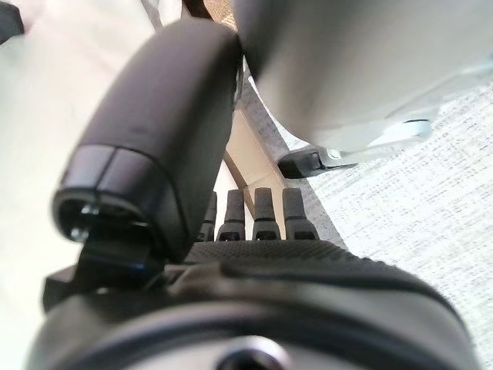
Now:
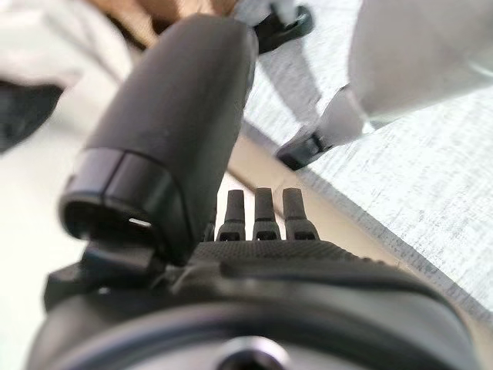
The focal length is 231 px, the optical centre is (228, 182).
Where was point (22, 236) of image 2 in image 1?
[15, 121]
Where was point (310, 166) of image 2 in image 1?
[308, 179]
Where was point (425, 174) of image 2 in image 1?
[413, 228]
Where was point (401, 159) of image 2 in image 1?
[396, 205]
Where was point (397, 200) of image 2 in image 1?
[376, 242]
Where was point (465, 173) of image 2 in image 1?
[454, 241]
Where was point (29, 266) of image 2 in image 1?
[11, 146]
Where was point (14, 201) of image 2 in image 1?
[20, 91]
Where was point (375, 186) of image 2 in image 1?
[361, 220]
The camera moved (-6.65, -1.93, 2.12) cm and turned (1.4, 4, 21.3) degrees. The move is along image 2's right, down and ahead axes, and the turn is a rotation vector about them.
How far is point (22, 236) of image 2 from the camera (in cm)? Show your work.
Same point in image 1: (15, 121)
Lens distortion: small
With the camera's turn undone = (15, 121) rotated by (-1.4, -4, -21.3) degrees = (-24, 213)
Disparity in x = -24 - 22 = -46 px
Pixels from centre = -24 - 228 = -252 px
Depth = (focal length * move right - pixels from centre * move ahead) / disparity = (231 * (-6.65) - (-252) * 2.12) / (-46) = (-1536.15 - (-534.24)) / (-46) = -1001.91 / (-46) = 21.8 cm
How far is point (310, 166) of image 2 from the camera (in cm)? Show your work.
Same point in image 1: (308, 179)
Lens distortion: small
With the camera's turn undone = (308, 179) rotated by (-1.4, -4, -21.3) degrees = (285, 159)
Disparity in x = 285 - 310 = -25 px
Pixels from centre = 285 - 228 = 57 px
Depth = (focal length * move right - pixels from centre * move ahead) / disparity = (231 * (-6.65) - 57 * 2.12) / (-25) = (-1536.15 - 120.84) / (-25) = -1656.99 / (-25) = 66.3 cm
